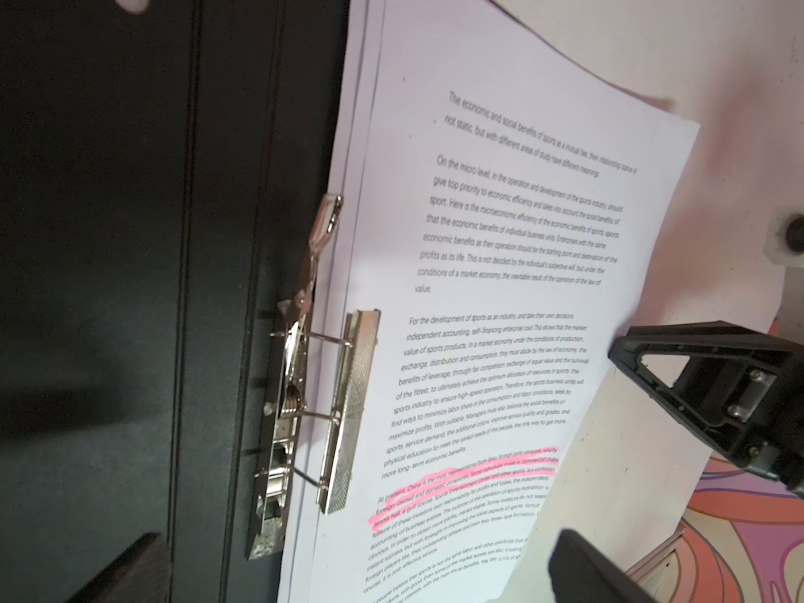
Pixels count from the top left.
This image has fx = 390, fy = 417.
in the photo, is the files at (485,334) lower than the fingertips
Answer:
no
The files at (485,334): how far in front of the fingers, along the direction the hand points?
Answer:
110 millimetres
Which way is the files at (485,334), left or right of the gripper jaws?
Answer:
right
